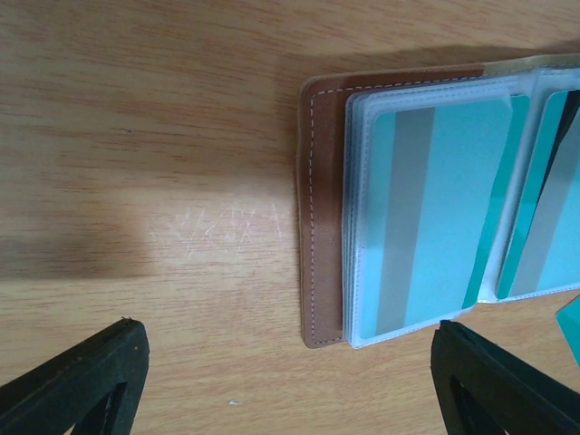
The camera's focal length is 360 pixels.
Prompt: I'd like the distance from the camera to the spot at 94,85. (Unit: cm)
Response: 8.6

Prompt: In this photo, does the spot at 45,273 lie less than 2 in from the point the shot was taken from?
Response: no

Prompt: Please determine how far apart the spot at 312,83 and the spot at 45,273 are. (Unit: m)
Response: 0.094

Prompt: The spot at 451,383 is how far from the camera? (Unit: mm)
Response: 90

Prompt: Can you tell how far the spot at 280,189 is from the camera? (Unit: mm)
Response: 112

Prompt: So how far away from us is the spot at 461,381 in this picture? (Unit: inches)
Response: 3.3

